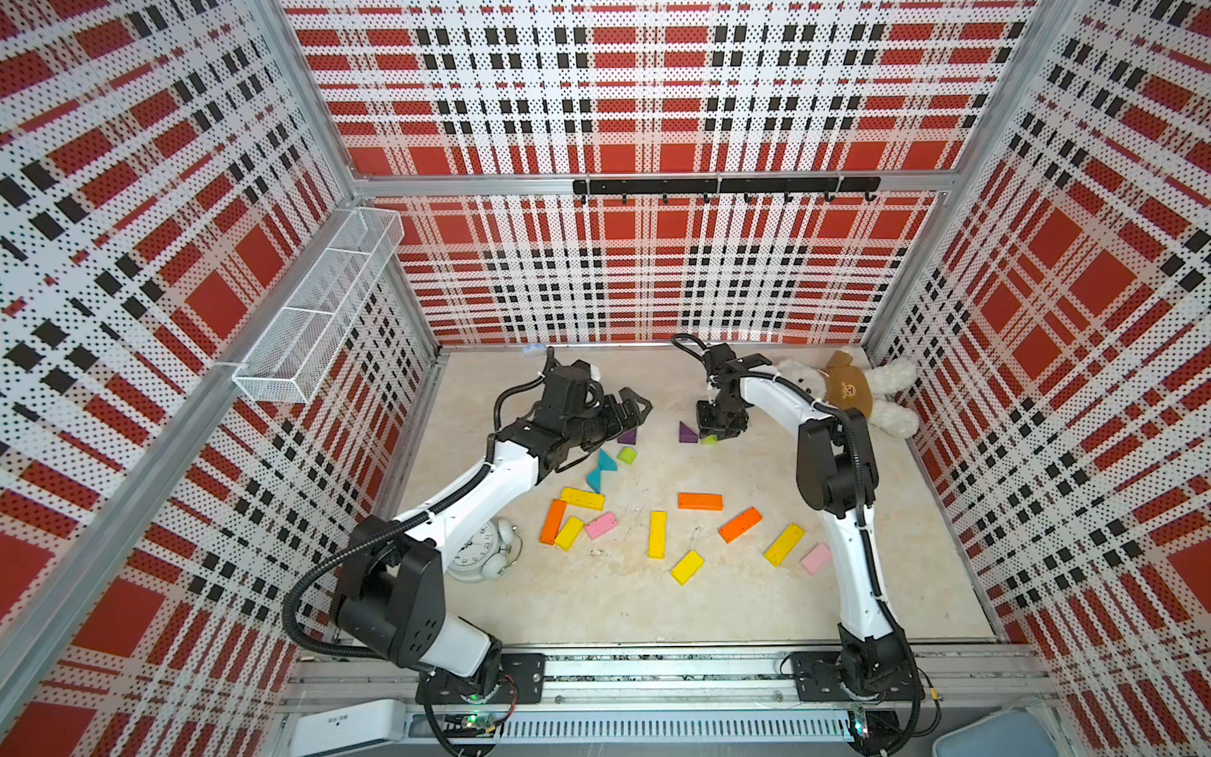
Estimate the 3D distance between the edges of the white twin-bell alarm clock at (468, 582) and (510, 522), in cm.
12.4
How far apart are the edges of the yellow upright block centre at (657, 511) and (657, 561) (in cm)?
9.4
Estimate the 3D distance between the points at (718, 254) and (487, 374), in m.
0.647
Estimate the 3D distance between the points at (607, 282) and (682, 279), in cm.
18.5
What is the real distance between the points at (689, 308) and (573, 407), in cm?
63.9
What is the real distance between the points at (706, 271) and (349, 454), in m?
0.875
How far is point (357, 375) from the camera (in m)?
0.950
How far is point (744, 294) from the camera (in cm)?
118.3
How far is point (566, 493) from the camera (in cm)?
94.9
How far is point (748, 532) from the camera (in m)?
0.912
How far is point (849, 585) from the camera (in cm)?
64.8
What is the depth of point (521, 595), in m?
0.841
